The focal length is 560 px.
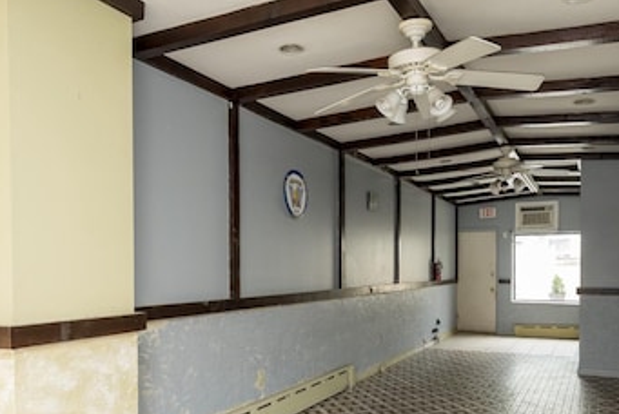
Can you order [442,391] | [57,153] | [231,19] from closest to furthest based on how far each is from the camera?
[57,153] → [231,19] → [442,391]

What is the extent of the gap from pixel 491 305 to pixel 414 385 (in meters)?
5.23

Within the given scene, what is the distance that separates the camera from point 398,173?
846 centimetres

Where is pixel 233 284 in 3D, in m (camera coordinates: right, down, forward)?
(-0.64, 0.66, 4.69)

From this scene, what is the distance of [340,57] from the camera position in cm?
406

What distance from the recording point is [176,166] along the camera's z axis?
418 centimetres

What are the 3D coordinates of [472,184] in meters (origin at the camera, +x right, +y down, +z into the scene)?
(2.91, -0.39, 9.77)

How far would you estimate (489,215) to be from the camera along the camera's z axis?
1131 cm

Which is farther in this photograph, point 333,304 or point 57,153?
point 333,304

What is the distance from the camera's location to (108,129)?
3.05 meters

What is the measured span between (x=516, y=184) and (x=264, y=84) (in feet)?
16.5

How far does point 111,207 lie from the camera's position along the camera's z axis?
9.92 feet

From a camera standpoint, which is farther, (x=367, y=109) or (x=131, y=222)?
(x=367, y=109)

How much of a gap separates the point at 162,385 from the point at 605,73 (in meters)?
4.08

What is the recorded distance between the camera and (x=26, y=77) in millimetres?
2648

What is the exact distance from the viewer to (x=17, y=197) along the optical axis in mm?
2554

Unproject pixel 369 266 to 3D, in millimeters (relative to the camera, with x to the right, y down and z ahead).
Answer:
(821, 812, 7453)

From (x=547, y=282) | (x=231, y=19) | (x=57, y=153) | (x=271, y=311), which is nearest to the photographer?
(x=57, y=153)

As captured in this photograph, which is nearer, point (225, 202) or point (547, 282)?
point (225, 202)

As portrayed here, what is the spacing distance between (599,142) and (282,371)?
4439 millimetres

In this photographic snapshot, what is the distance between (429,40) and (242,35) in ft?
4.00

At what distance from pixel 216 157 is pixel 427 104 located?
1.97m

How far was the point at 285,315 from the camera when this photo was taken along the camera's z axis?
17.6 feet
